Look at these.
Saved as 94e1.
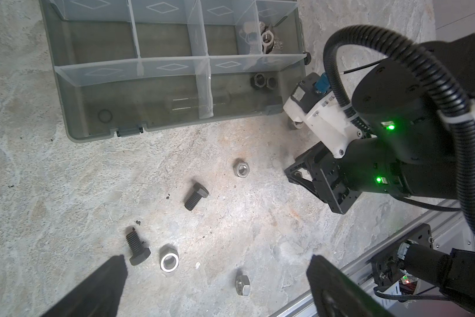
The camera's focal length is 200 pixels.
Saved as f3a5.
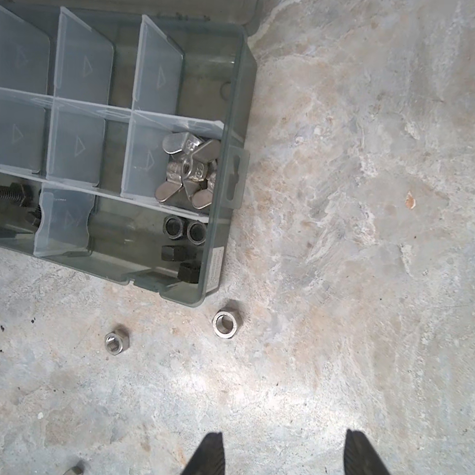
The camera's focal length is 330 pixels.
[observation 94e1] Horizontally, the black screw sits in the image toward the left.
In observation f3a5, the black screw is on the left.
